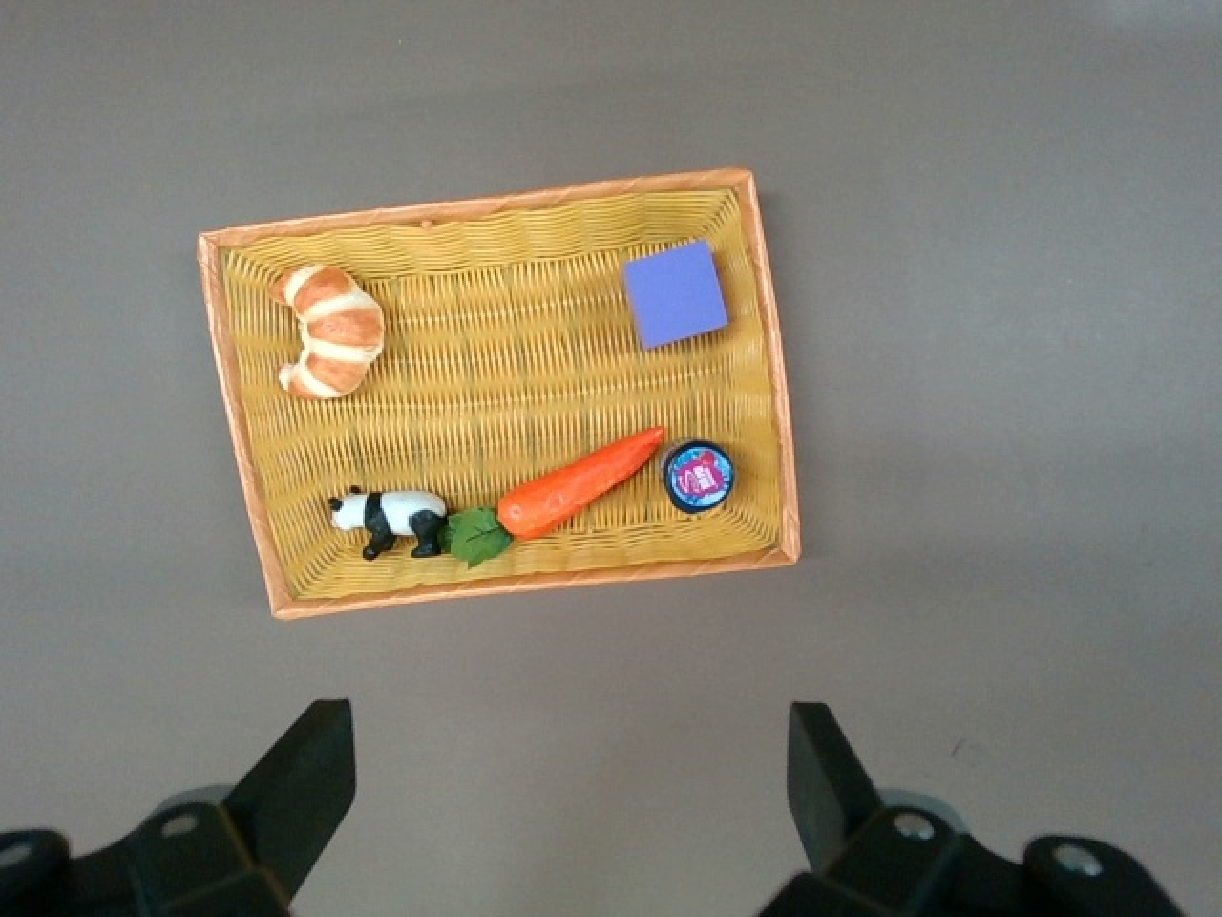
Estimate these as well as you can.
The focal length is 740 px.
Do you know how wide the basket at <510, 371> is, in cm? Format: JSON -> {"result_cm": 27.8}
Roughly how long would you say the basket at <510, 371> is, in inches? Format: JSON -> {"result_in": 15.5}
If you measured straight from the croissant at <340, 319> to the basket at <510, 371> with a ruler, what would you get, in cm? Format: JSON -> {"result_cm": 12.9}
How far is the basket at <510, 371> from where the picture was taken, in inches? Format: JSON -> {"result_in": 22.8}
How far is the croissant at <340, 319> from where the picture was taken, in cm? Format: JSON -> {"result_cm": 52.9}
